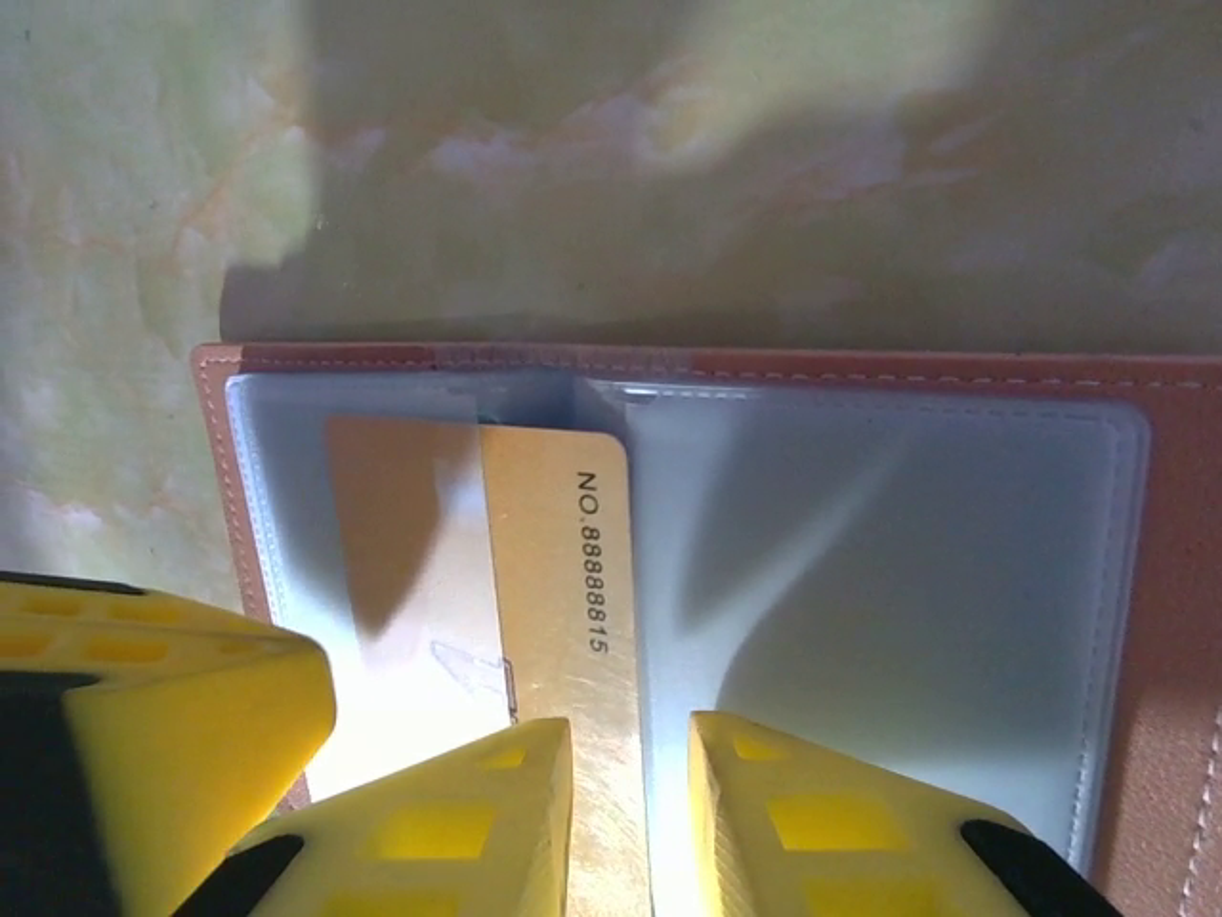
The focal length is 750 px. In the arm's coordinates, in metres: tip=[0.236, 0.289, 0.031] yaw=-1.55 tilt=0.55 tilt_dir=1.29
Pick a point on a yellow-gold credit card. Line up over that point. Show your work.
Yellow-gold credit card: at (547, 591)
Going straight down, the gripper lands at: (674, 700)
Gap right in the picture ~ -0.019 m
Gap up in the picture ~ 0.014 m
Picture right, in the arm's axes = (cos(yaw), sin(yaw)) = (cos(-1.55), sin(-1.55)) = (0.021, -1.000)
Picture up, in the arm's axes = (-sin(yaw), cos(yaw)) = (1.000, 0.021)
Move = gap right * picture right + gap up * picture up = -0.019 * (0.021, -1.000) + 0.014 * (1.000, 0.021) = (0.014, 0.019) m
New position = tip + move = (0.236, 0.289) + (0.014, 0.019) = (0.250, 0.308) m
Distance to move = sqrt(0.014**2 + 0.019**2) = 0.024 m
Lined up before moving (within 0.02 m)? 0.024 >= 0.02, so no
